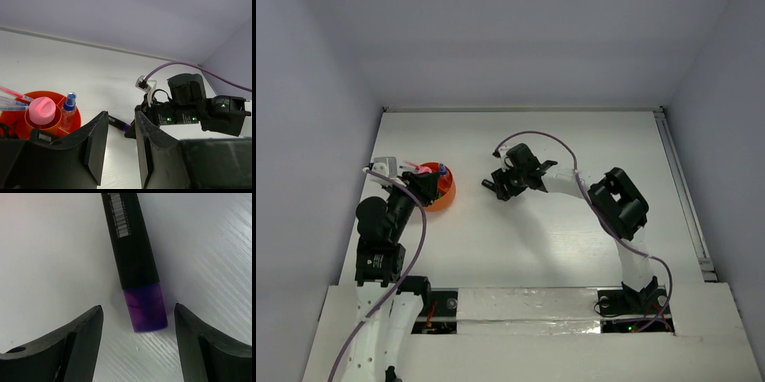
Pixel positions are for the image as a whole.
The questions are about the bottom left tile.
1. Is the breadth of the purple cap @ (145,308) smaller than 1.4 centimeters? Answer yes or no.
No.
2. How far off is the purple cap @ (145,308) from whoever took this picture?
13.8 centimeters.
